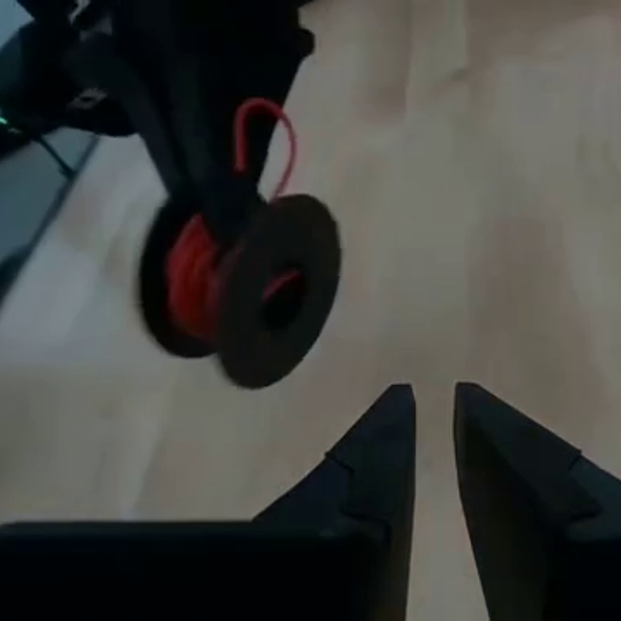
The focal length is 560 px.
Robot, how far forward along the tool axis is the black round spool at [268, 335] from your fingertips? The black round spool at [268, 335] is 82 mm ahead.
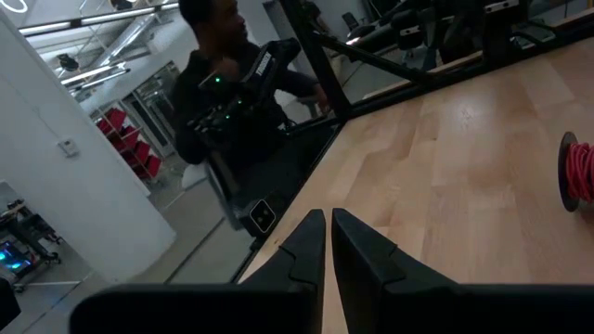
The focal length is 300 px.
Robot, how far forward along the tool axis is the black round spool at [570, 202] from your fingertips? The black round spool at [570, 202] is 135 mm ahead.
